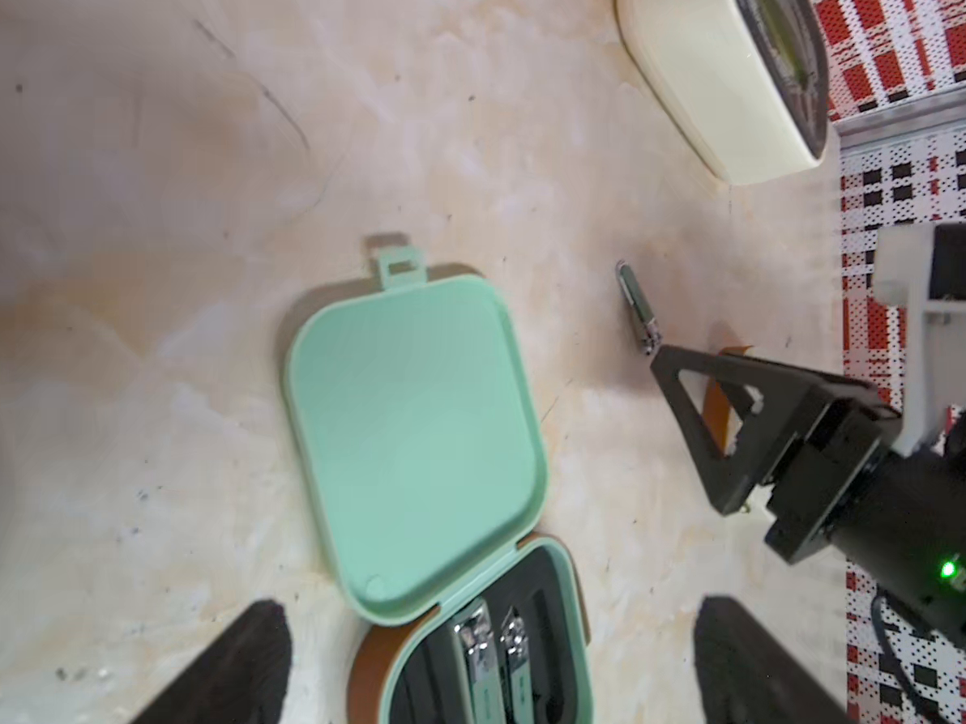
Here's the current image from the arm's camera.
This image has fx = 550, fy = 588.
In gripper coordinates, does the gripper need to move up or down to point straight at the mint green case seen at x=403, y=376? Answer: down
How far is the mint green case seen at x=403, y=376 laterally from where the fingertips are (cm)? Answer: left by 3.1 cm
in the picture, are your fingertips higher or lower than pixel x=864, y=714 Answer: higher
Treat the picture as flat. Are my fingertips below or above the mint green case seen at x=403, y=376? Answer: below
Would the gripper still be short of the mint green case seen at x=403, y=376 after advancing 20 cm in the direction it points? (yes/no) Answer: no
